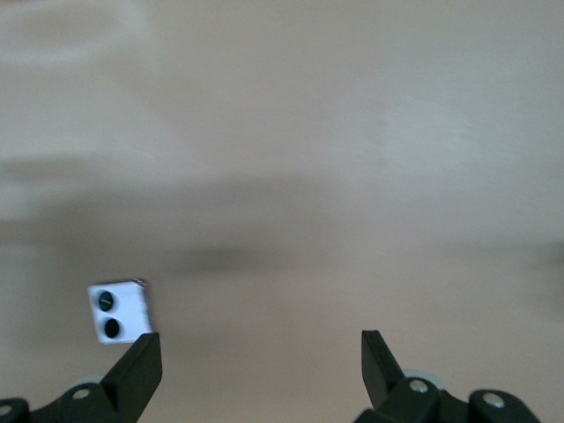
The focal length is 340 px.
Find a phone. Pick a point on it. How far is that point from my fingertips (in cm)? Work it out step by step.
Where the fingertips would meet: pixel (261, 337), depth ≈ 16.4 cm
Phone: pixel (120, 313), depth ≈ 46.8 cm
Ahead = object depth − fingertip depth = 46.8 − 16.4 = 30.4 cm
Right of the fingertips ≈ -21.6 cm
Down from the fingertips ≈ 7.9 cm
Distance = √(ahead² + right² + down²) = √(30.4² + (-21.6)² + 7.9²) = 38.1 cm
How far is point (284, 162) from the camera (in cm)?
43.1
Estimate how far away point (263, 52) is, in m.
0.42
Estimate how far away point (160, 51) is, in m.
0.43
